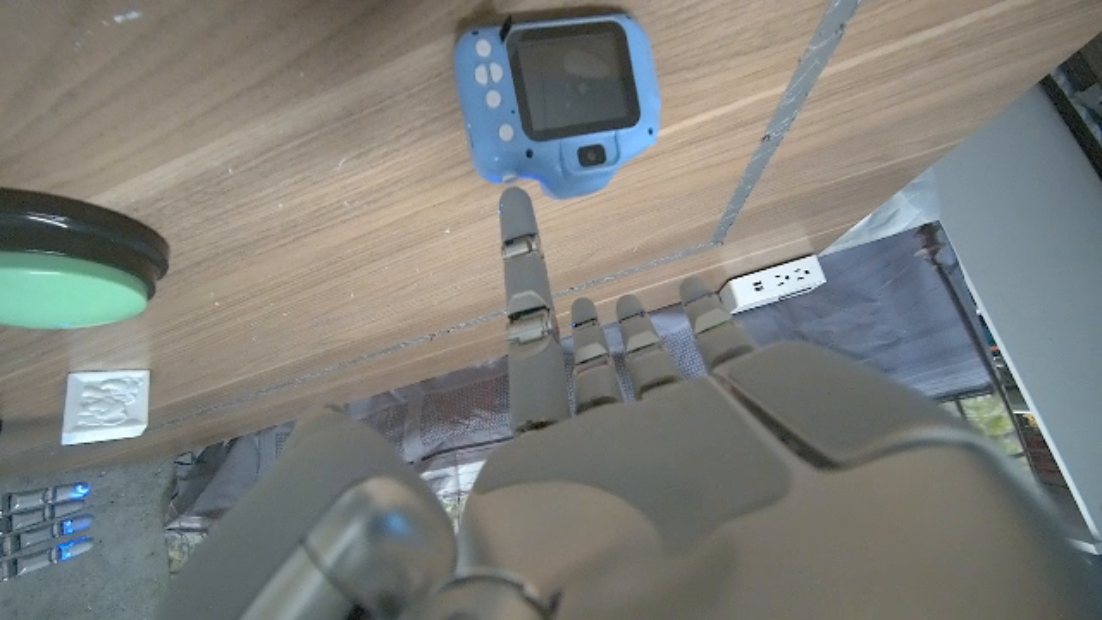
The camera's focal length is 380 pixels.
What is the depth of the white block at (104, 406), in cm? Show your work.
Physical size ≈ 6.2 cm
Edge pixels: (103, 373), (106, 441)
Size in pixels = √((106 − 103)² + (441 − 373)²) = 68 px
Depth = focal length × physical size ÷ size in pixels = 380 × 6.2 ÷ 68 = 34.6 cm
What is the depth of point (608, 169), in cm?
15.3
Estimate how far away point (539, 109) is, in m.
0.15
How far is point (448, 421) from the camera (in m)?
0.72
